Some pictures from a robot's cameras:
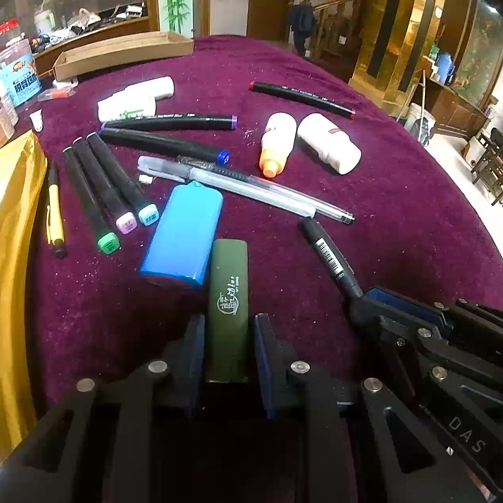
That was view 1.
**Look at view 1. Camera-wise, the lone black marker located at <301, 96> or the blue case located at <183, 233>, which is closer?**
The blue case

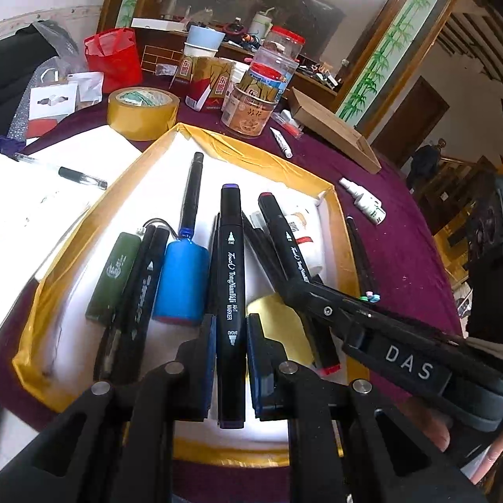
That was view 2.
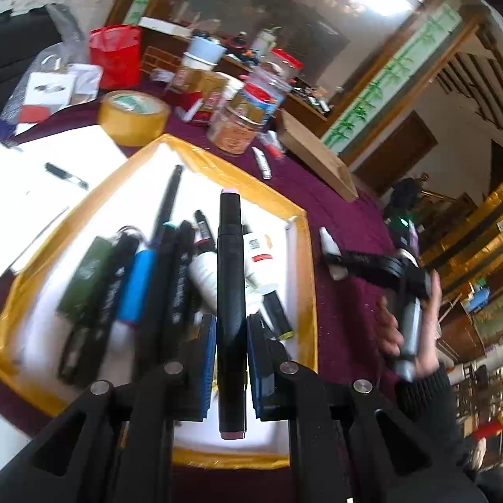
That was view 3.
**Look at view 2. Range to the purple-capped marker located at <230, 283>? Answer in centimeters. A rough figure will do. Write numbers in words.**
Twelve centimetres

